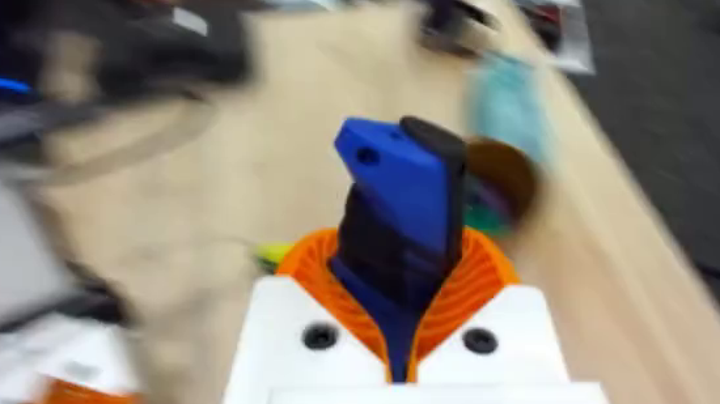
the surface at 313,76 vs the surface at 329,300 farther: the surface at 313,76
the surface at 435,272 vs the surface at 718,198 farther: the surface at 718,198
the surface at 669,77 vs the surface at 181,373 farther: the surface at 669,77
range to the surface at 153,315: 0.517 m
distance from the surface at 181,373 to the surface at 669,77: 2.328 m
